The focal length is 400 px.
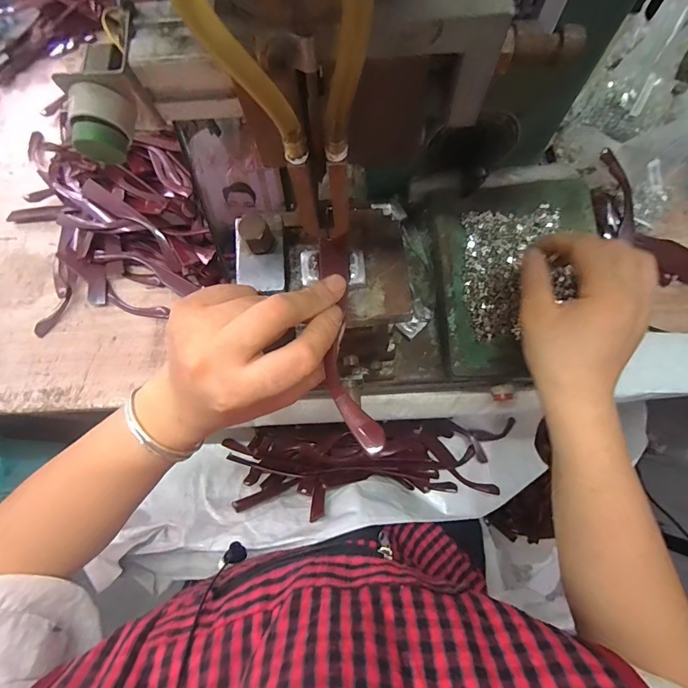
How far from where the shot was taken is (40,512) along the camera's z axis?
0.285 metres

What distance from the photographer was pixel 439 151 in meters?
0.371

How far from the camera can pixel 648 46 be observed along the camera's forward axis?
47.9cm

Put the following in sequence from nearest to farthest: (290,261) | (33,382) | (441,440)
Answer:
(290,261) < (33,382) < (441,440)

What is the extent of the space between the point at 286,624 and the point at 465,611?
101 millimetres

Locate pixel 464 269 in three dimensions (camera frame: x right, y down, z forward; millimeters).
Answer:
(121, -75, 403)

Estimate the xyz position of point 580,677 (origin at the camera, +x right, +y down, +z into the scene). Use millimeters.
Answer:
(107, 151, 181)

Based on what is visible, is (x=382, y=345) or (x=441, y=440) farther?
(x=441, y=440)

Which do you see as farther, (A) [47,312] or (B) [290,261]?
(A) [47,312]

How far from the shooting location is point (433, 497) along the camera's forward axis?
1.896 feet

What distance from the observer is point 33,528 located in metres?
0.286

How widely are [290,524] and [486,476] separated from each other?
35.8 centimetres

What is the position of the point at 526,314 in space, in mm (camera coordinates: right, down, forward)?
(140, -22, 307)

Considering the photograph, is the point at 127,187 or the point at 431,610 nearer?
the point at 431,610

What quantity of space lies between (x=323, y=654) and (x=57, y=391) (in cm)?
43.1

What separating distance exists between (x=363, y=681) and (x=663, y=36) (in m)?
0.691

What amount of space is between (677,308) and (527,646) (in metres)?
0.468

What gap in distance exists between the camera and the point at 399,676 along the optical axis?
191 millimetres

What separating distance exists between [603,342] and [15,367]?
0.606 meters

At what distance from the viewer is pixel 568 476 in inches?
11.77

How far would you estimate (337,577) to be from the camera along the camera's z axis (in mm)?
257

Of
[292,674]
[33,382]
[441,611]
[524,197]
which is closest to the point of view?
[292,674]

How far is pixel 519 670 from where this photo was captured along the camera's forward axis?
0.190 metres
